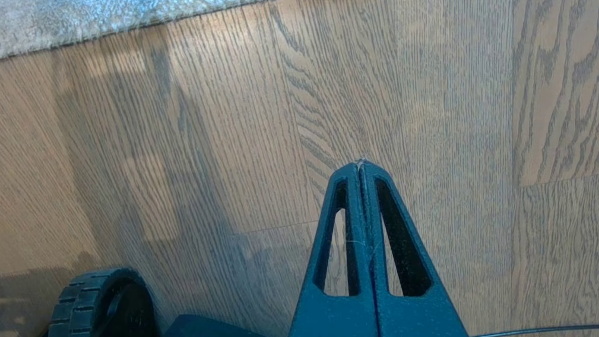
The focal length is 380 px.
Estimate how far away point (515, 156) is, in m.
0.463
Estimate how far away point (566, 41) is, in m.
0.410
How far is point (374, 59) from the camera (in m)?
0.423
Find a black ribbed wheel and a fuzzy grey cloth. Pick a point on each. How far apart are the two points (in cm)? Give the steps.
Black ribbed wheel: pixel (104, 301), depth ≈ 46.5 cm
Fuzzy grey cloth: pixel (16, 14), depth ≈ 39.9 cm
Gap across the image ≈ 32.3 cm
Depth gap = 46.5 − 39.9 = 6.6 cm
Total distance = √(gap across the image² + depth gap²) = √(32.3² + 6.6²) = 33.0 cm
